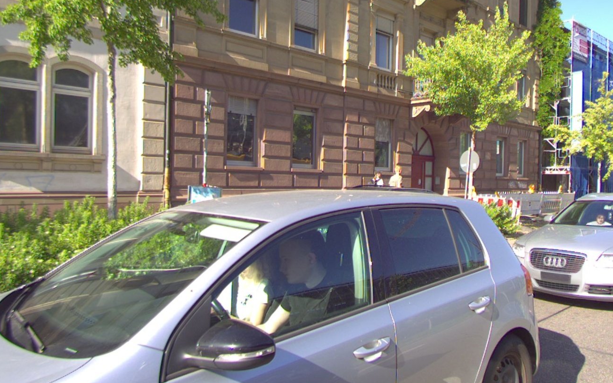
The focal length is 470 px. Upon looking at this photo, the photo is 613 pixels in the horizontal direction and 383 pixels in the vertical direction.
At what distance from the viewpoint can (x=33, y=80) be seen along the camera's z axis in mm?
10304

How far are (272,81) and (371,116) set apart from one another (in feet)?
13.9

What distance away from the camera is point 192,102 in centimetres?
1225

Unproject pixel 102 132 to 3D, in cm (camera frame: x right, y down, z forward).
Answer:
(-474, -133, 1109)

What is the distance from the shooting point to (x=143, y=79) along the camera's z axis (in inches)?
452

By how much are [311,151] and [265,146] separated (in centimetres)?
197

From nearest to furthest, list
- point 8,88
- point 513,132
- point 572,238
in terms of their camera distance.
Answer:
point 572,238 → point 8,88 → point 513,132

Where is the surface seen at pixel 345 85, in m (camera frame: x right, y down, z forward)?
(1.29, -3.37, 15.39)

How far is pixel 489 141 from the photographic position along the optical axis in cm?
2132

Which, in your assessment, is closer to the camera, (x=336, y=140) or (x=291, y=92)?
(x=291, y=92)

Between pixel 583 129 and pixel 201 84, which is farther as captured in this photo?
pixel 583 129

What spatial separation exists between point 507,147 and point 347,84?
11548 millimetres

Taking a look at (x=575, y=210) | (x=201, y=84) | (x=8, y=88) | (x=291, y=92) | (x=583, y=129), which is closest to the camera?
(x=575, y=210)

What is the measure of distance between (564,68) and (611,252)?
25.1 m

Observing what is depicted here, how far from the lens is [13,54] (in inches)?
395

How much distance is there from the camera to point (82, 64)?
10.8m

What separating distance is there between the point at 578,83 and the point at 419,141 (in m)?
10.9

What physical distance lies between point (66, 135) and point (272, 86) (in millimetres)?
5633

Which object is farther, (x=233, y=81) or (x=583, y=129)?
(x=583, y=129)

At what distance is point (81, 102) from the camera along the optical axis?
10.9 m

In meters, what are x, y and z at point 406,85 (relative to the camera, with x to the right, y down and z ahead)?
(3.86, -3.92, 17.72)

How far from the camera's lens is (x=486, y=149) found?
2126 cm

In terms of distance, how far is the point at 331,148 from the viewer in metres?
15.3
